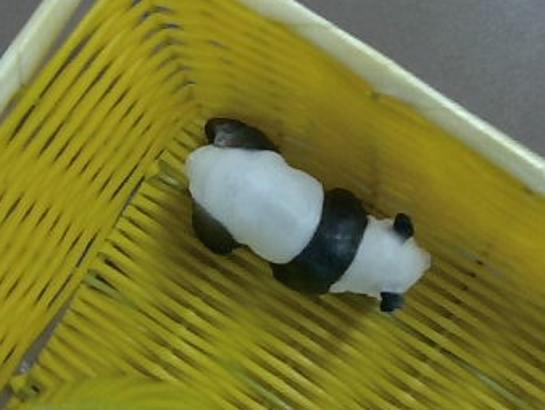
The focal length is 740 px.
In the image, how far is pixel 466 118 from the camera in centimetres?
20.0

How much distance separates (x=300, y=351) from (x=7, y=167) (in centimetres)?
11.4

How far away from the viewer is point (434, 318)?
10.09 inches

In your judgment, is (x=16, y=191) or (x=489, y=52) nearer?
(x=16, y=191)

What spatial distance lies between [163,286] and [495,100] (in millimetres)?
138

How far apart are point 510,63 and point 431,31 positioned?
0.105ft

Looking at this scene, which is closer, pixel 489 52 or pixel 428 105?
pixel 428 105

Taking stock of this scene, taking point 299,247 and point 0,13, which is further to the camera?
point 0,13

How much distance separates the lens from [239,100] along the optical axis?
0.817ft

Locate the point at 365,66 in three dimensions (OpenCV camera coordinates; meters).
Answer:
(0.026, -0.038, 0.205)

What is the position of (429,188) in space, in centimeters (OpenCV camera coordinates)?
(5.0, -0.5, 23.3)

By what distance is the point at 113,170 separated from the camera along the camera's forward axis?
24.9cm

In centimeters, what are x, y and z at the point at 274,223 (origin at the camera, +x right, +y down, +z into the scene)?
(0.1, 0.5, 21.8)

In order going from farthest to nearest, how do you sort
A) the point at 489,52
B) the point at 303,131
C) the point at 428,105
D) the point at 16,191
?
the point at 489,52
the point at 303,131
the point at 16,191
the point at 428,105

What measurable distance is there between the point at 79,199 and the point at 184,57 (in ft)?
0.188

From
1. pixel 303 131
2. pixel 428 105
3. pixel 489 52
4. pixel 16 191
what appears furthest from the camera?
pixel 489 52

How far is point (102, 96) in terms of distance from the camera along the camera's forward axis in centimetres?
23.1

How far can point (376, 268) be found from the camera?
0.730ft

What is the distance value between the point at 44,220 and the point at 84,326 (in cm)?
4.4

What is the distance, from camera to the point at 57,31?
8.28 inches

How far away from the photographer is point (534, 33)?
274 millimetres

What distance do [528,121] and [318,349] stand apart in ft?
0.372

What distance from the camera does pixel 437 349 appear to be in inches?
10.08
